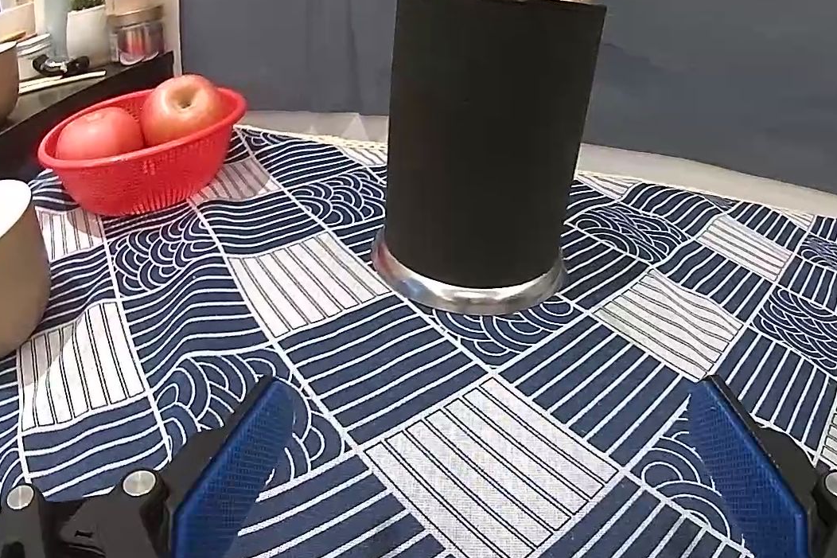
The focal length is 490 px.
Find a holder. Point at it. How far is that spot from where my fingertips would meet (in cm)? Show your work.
Where the fingertips would meet: at (486, 370), depth ≈ 13.1 cm
Holder: at (489, 130), depth ≈ 21.6 cm
Ahead = object depth − fingertip depth = 21.6 − 13.1 = 8.5 cm
Right of the fingertips ≈ 0.1 cm
Down from the fingertips ≈ -8.5 cm
Distance = √(ahead² + right² + down²) = √(8.5² + 0.1² + (-8.5)²) = 12.0 cm
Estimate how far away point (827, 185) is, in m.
0.484
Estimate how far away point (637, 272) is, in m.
0.311
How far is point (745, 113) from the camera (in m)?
0.457
